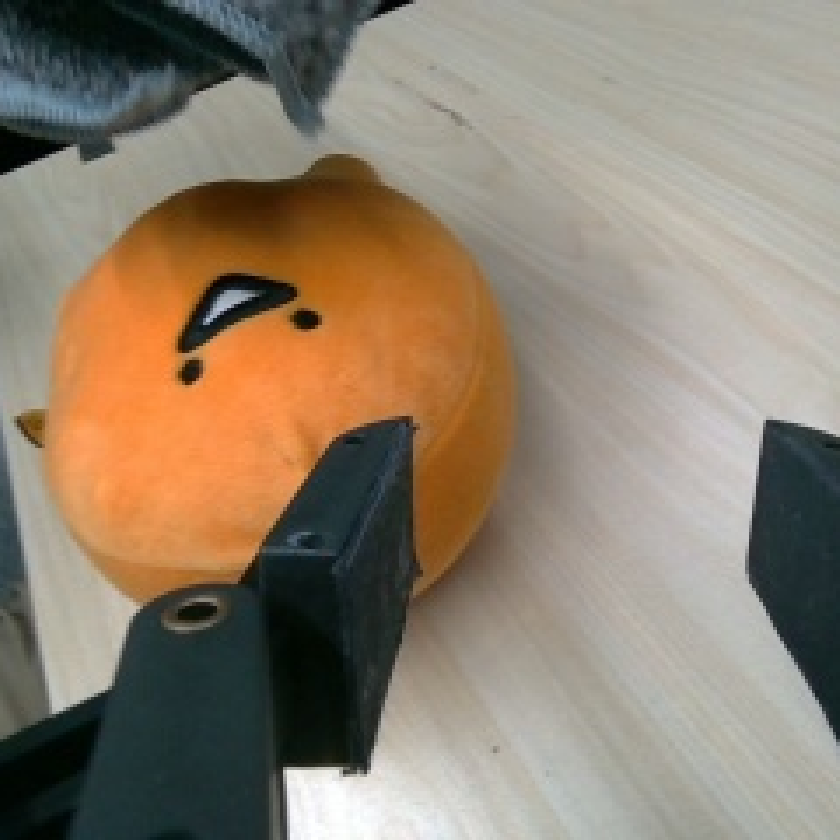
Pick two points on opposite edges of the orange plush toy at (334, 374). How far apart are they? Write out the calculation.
Actual size ≈ 11.4 cm
Endpoints: (55, 385), (513, 367)
Apparent size = √((513 − 55)² + (385 − 367)²) = 458 px
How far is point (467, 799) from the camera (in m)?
0.184
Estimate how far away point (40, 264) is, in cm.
40.0
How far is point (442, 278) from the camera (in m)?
0.190
